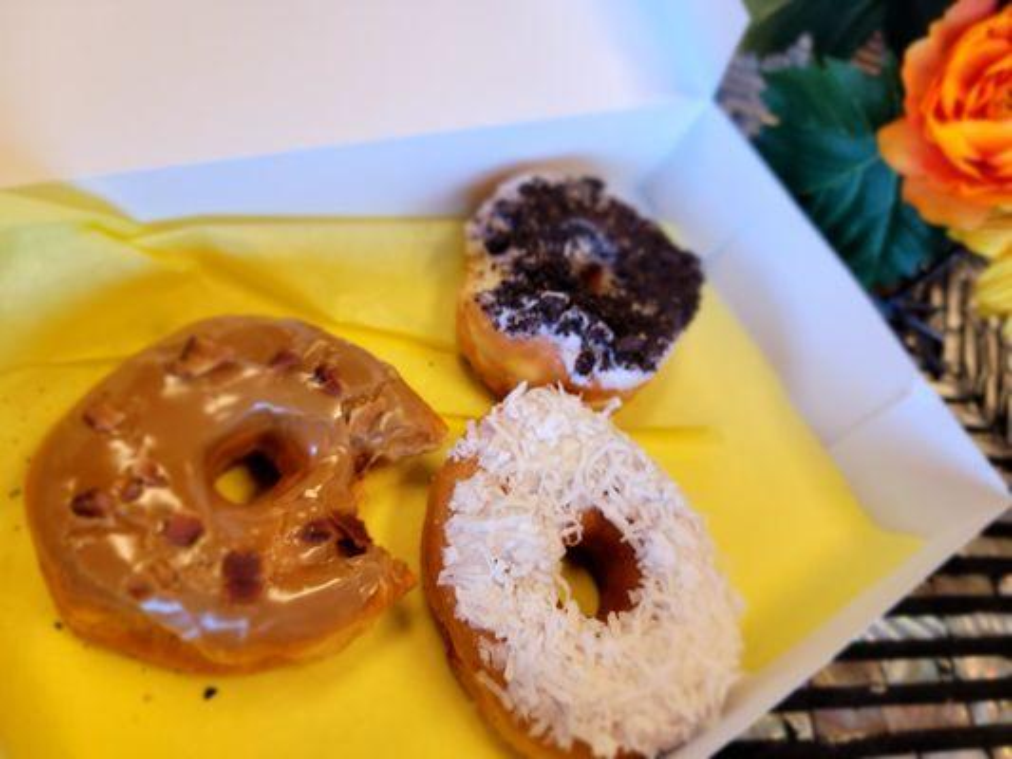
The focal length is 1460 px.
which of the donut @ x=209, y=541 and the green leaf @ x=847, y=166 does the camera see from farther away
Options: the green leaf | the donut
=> the green leaf
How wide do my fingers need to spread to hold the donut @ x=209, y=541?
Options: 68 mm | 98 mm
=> 98 mm
